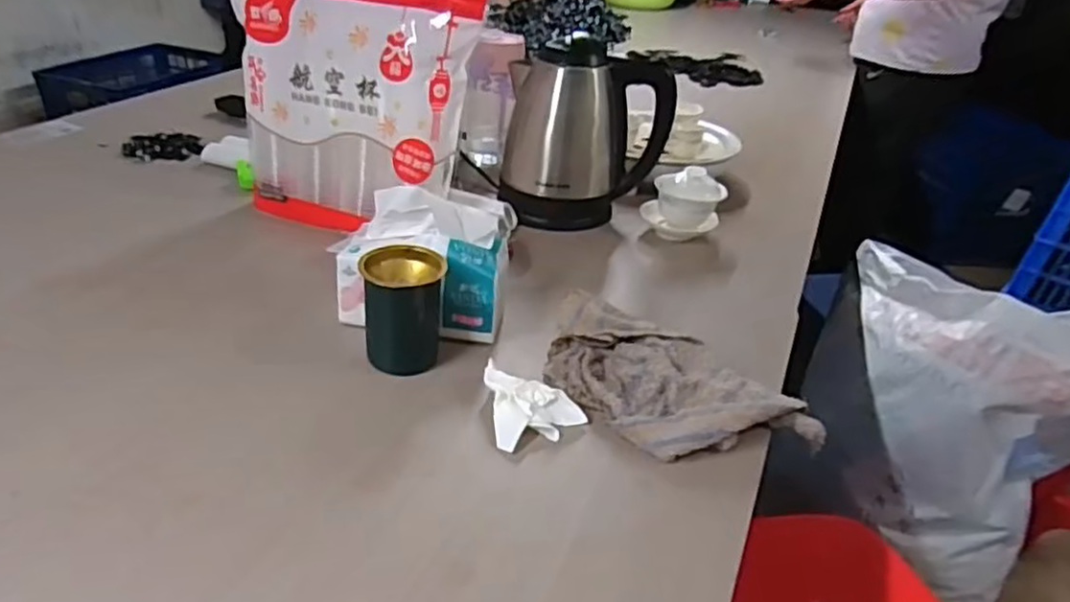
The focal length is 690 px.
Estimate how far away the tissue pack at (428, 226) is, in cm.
68.8
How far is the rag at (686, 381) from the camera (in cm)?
60.5
